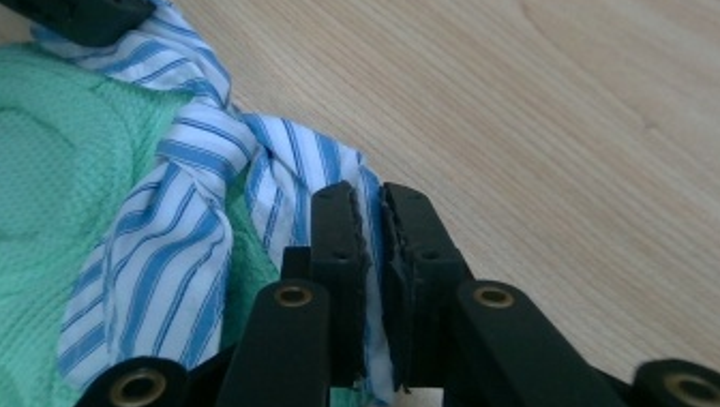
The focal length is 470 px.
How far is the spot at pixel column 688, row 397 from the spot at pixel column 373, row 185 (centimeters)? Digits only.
5.8
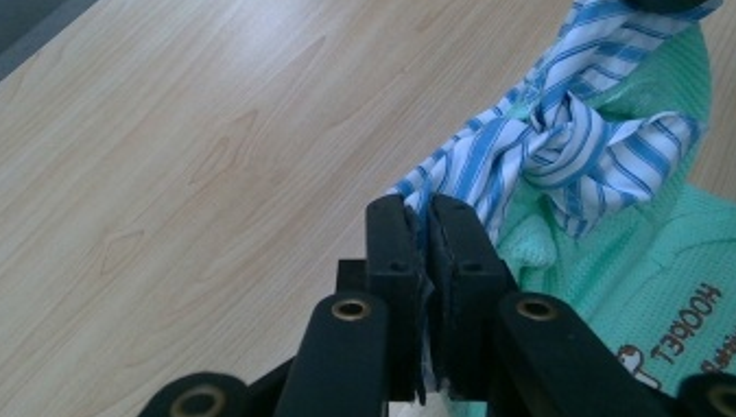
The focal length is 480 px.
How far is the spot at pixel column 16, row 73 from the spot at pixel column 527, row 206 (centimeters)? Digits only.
37.8
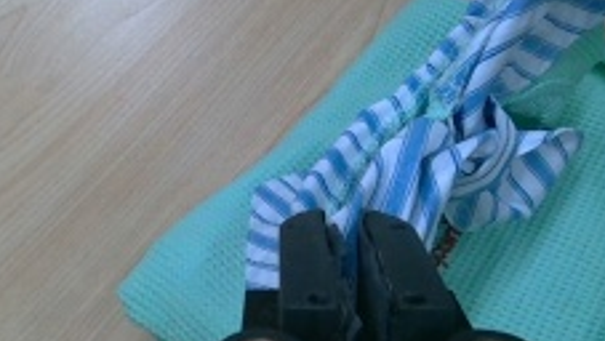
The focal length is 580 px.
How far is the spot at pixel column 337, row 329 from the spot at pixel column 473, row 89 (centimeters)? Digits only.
9.6
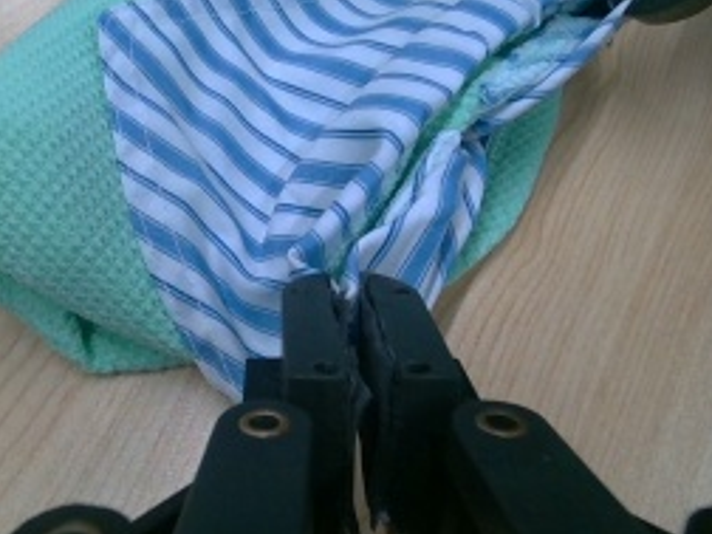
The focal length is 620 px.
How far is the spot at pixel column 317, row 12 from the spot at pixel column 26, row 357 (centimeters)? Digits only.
11.2
